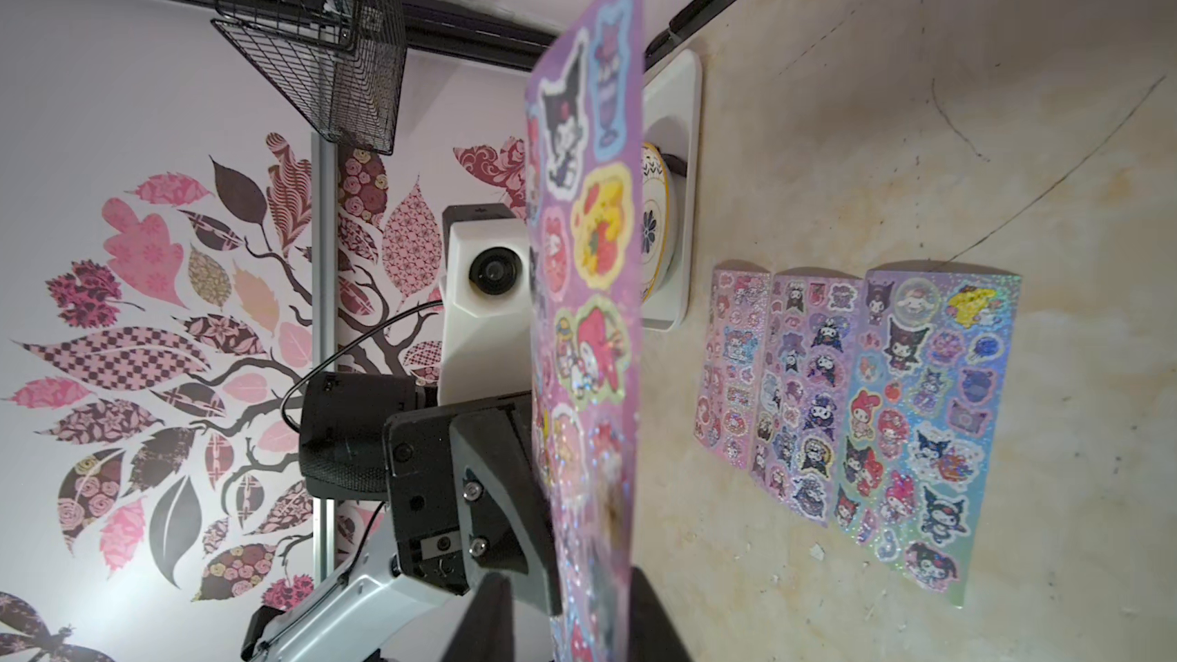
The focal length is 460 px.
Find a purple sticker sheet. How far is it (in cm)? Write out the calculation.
Pixel: (939, 320)
Opposite edges: (893, 567), (945, 273)
Apparent size = √((945 - 893)² + (567 - 273)²) = 299 px
True size ≈ 16.8 cm
Distance from the camera = focal length × true size / apparent size = 460 × 16.8 / 299 = 25.8 cm
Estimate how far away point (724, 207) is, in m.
0.47
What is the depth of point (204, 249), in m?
0.64
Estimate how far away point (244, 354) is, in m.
0.67
